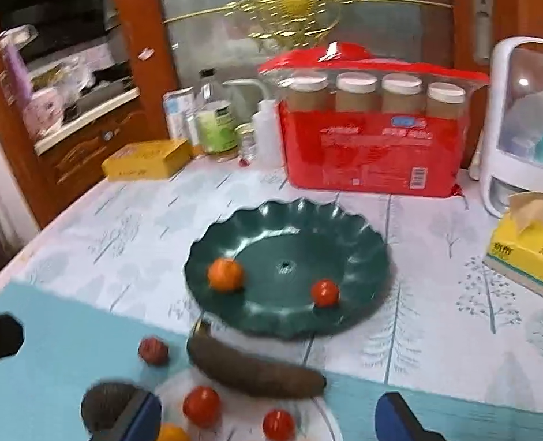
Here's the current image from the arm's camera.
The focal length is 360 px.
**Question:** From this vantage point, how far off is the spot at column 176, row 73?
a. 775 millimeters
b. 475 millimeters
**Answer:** a

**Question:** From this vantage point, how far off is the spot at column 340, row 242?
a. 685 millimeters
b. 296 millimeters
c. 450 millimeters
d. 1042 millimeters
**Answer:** c

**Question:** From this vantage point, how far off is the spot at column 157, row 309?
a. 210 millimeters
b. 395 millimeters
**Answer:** b

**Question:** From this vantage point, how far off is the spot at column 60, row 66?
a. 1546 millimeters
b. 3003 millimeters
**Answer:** a

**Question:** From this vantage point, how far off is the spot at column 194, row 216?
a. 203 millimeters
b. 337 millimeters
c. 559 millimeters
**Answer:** c

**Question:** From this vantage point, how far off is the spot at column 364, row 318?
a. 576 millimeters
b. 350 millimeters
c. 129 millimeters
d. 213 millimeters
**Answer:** b

